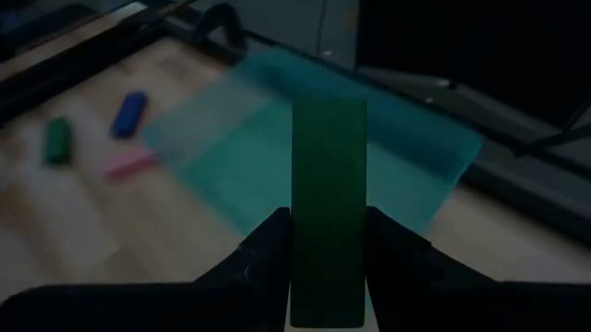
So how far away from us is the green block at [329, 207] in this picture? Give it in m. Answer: 0.093 metres
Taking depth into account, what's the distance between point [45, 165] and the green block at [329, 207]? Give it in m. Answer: 0.411 metres
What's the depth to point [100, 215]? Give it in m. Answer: 0.308 metres
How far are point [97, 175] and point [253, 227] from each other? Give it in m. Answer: 0.202 metres
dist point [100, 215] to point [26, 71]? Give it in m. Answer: 0.326 metres
